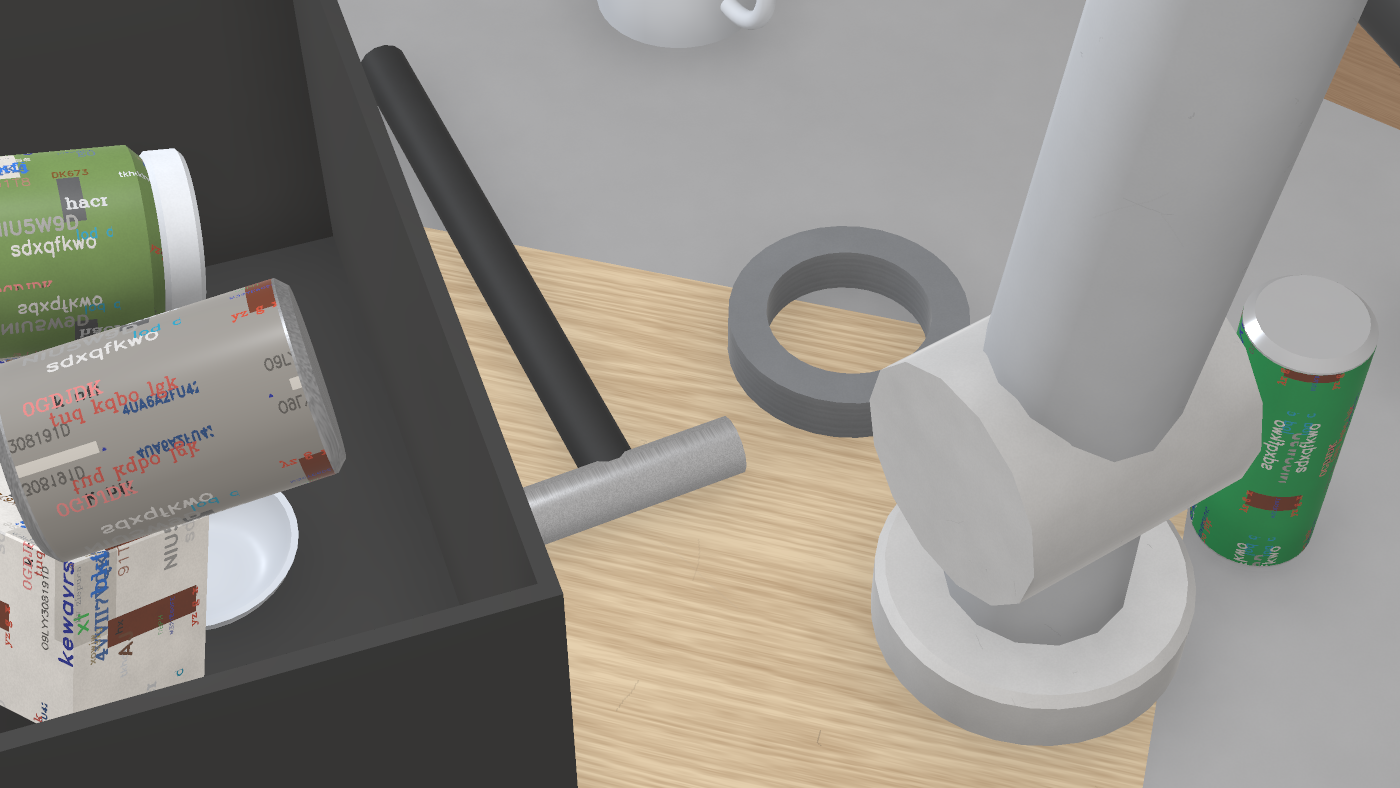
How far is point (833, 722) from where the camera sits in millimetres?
921

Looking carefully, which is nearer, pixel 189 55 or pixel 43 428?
pixel 43 428

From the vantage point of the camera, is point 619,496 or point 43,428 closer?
point 43,428

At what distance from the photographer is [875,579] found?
0.930m

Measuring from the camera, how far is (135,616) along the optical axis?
0.845 m

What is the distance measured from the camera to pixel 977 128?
115.5cm

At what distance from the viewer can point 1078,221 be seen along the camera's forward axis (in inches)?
28.31

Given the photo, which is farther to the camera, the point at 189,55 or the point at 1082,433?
the point at 189,55

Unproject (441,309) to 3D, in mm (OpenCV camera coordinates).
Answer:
(-88, -29, 771)

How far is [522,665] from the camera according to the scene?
714 mm

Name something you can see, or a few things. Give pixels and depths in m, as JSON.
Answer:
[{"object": "hammer", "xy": [542, 340], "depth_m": 1.024}]

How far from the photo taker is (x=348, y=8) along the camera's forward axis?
47.88 inches

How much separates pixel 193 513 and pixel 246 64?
11.05 inches

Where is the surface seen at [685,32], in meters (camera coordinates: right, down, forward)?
(-0.008, -0.190, 1.188)

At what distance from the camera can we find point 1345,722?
922mm

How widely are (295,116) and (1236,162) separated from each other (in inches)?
19.83

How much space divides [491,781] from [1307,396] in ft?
1.171

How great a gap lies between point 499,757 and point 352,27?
56.9cm
